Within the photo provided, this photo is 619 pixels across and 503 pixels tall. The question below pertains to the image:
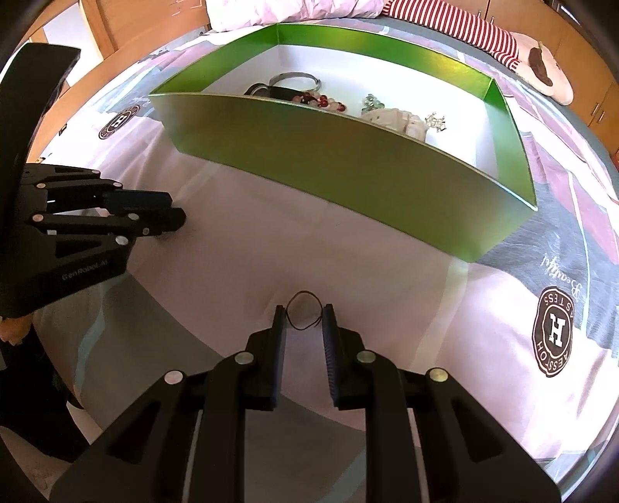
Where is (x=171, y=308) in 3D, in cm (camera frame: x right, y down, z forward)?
(-8.7, 3.7, 13.4)

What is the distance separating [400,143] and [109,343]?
0.729 ft

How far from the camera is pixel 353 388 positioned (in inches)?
2.60

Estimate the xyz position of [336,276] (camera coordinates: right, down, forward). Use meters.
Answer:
(0.018, 0.014, 0.140)

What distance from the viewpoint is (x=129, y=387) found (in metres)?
0.11

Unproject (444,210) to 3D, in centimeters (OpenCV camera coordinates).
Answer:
(7.5, -2.3, 11.2)

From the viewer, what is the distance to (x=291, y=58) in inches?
9.39

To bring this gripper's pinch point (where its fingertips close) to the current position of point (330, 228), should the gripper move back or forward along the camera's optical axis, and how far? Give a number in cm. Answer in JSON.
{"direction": "forward", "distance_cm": 2.4}

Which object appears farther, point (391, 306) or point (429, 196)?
point (391, 306)

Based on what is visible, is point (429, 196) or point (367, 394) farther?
point (429, 196)

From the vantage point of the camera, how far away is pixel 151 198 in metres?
0.14

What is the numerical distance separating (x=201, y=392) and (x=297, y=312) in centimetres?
7.7

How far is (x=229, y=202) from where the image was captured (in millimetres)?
165

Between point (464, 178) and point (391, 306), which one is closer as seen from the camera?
point (464, 178)

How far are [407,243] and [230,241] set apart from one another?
0.381 ft

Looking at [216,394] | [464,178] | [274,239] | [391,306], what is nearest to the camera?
[216,394]

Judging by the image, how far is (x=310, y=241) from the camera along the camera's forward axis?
0.15 m

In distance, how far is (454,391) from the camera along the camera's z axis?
0.05 m

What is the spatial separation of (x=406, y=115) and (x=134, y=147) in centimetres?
28.3

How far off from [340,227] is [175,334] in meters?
0.13

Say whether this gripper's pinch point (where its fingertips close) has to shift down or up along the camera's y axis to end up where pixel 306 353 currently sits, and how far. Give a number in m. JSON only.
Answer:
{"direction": "down", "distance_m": 0.019}

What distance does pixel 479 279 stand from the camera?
13.1cm

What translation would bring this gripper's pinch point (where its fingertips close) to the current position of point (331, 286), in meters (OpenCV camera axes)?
(0.014, -0.016, 0.008)

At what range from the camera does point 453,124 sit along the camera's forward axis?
199 millimetres

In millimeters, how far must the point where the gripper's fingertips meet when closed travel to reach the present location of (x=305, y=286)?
19

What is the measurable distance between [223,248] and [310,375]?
0.10 meters

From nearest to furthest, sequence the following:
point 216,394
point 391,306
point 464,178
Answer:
point 216,394
point 464,178
point 391,306
